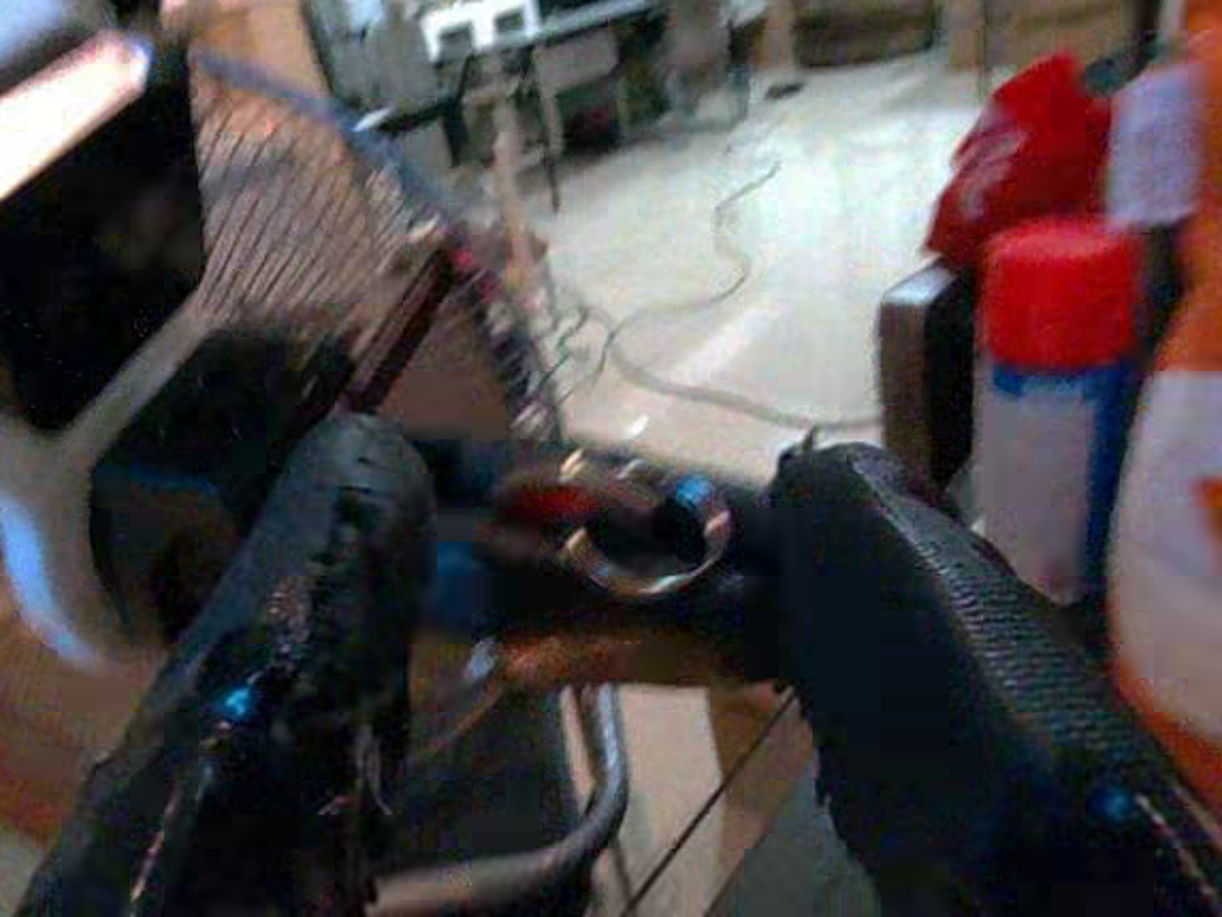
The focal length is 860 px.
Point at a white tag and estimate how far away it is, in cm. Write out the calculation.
Position in the image: (1152, 150)
Opposite edges: (1153, 71), (1153, 224)
Size in the image = 224 − 71 = 153 px
Real size ≈ 5.2 cm
Depth = focal length × real size ÷ size in the image = 860 × 5.2 ÷ 153 = 29.2 cm
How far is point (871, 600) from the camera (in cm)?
7.5
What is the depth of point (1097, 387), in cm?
38.6
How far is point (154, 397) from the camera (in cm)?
13.2
